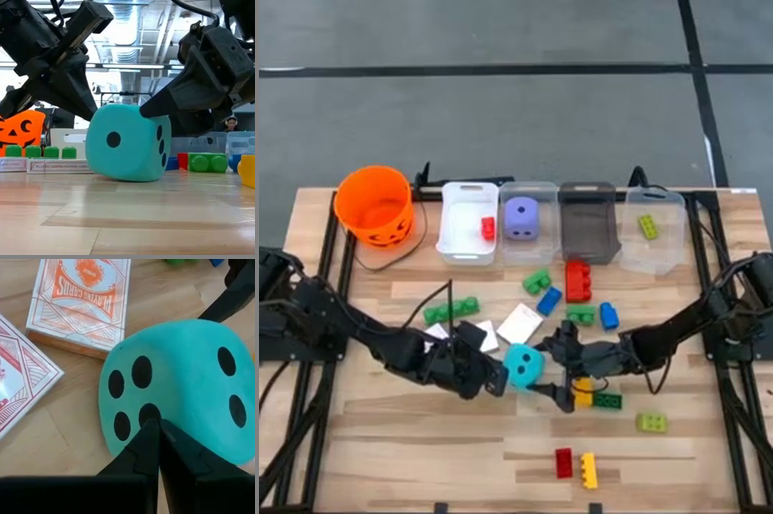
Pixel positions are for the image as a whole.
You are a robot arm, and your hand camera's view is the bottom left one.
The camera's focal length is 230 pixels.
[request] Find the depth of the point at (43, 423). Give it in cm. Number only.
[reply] 15.2
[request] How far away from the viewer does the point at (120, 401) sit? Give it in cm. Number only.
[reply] 13.5
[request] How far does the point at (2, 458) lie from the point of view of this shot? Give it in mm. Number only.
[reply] 137
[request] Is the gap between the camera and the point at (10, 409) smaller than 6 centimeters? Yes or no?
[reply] No.
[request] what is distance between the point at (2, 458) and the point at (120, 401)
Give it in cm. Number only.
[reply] 7.7
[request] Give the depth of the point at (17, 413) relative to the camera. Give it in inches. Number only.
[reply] 5.0
